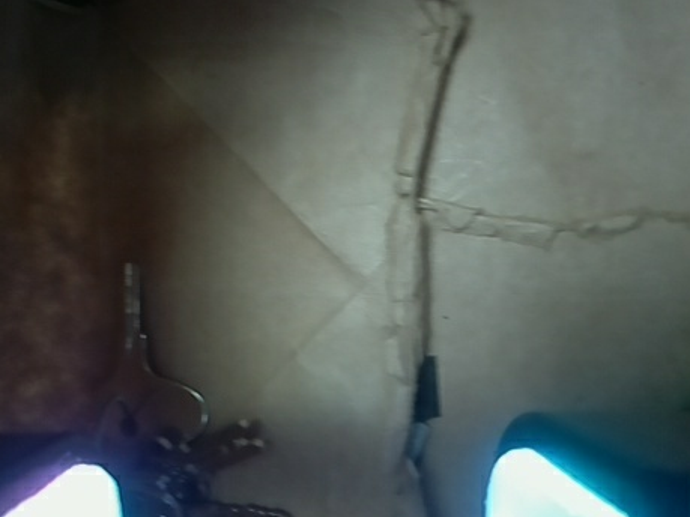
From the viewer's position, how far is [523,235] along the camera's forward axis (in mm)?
106

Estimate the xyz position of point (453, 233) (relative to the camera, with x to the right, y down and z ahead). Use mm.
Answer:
(23, -5, 109)

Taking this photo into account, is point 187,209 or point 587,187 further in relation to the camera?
point 187,209

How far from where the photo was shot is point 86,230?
134 mm

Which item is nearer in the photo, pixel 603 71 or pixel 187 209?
pixel 603 71

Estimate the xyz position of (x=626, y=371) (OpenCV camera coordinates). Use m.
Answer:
(0.055, 0.022, 0.100)

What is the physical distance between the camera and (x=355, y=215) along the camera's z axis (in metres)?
0.115

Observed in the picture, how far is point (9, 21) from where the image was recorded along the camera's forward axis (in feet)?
0.353

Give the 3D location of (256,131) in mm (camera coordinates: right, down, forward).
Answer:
(-21, -31, 121)

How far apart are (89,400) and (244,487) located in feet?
0.174

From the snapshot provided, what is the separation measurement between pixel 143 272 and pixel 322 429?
64 mm

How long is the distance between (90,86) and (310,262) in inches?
3.23

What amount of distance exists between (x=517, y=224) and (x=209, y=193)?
0.239 feet

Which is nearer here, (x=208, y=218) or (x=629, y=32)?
(x=629, y=32)

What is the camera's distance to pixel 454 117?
0.357 ft

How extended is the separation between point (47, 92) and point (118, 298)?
5.9 cm

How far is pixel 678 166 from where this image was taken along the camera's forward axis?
9.8 cm

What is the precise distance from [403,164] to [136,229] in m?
0.074

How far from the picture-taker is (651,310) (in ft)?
0.327

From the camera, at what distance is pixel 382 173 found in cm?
11.3

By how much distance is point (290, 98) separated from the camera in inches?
4.66
